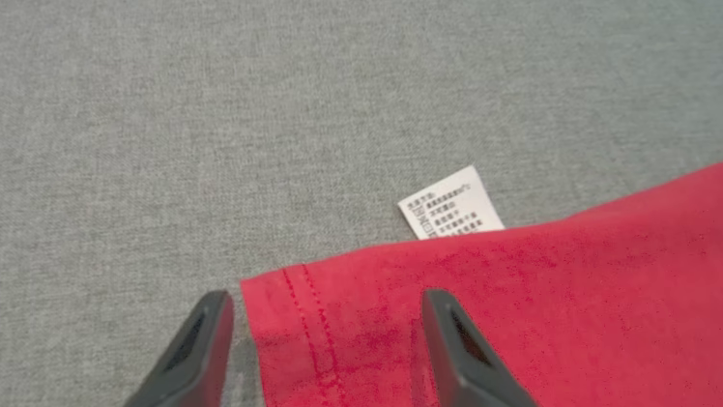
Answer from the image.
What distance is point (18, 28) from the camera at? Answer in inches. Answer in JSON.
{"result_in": 7.7}

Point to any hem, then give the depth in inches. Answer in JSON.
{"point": [301, 364], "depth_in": 4.7}

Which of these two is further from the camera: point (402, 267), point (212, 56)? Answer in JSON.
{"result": "point (212, 56)"}

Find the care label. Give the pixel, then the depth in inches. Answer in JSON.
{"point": [451, 202], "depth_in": 6.0}

